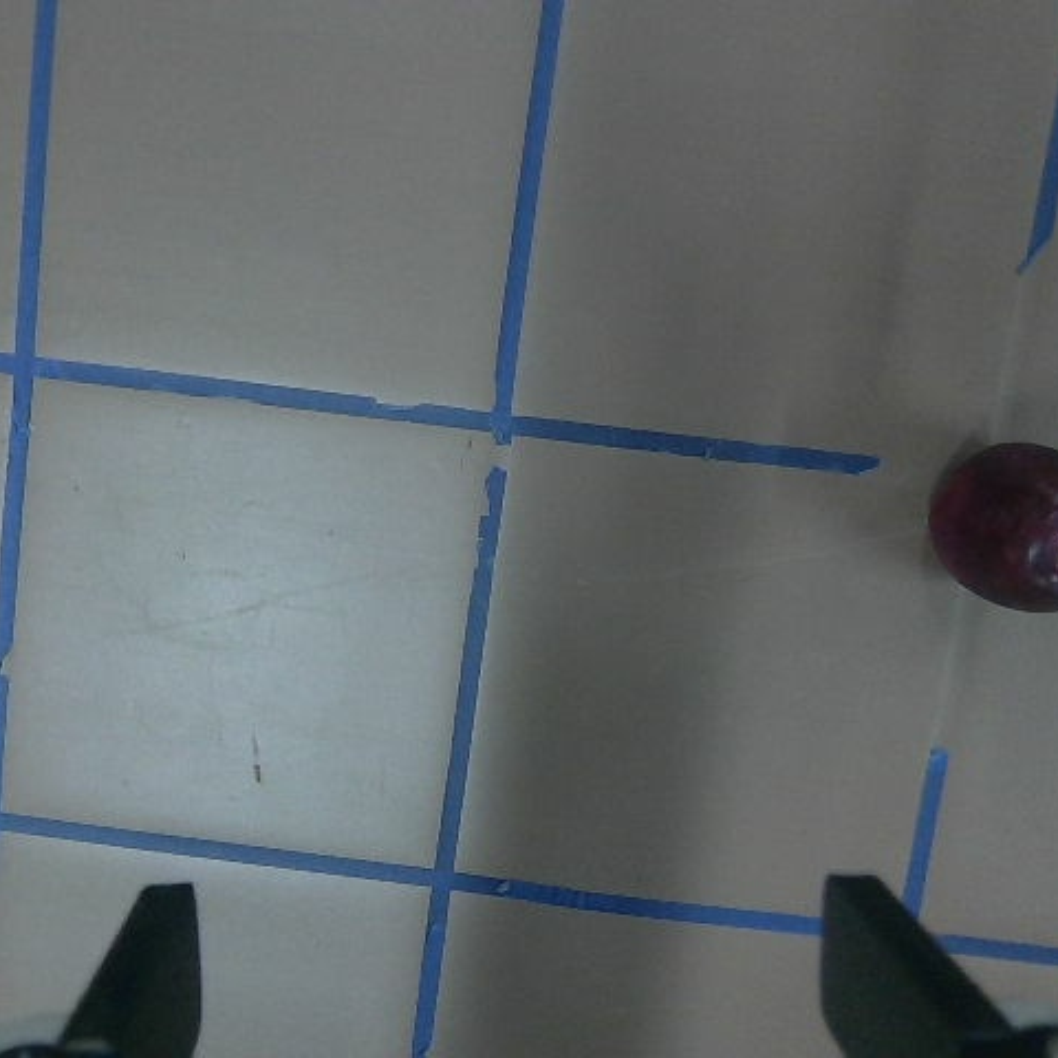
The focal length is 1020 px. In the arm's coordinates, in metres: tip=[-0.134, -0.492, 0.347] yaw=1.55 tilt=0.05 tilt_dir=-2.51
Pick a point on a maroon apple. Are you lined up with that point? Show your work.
Maroon apple: pixel (1019, 530)
Spot straight below the gripper: (475, 593)
Gap right in the image: about 0.229 m
Gap up in the image: about 0.034 m
Image right, in the arm's axes = (cos(yaw), sin(yaw)) = (cos(1.55), sin(1.55)) = (0.021, 1.000)
Image up, in the arm's axes = (-sin(yaw), cos(yaw)) = (-1.000, 0.021)
Move = gap right * image right + gap up * image up = 0.229 * (0.021, 1.000) + 0.034 * (-1.000, 0.021) = (-0.029, 0.230) m
Goal = tip + move = (-0.134, -0.492) + (-0.029, 0.230) = (-0.163, -0.262) m
Distance to move = sqrt((-0.029)^2 + 0.230^2) = 0.232 m
Lined up (within 0.02 m)? 0.232 >= 0.02, so no
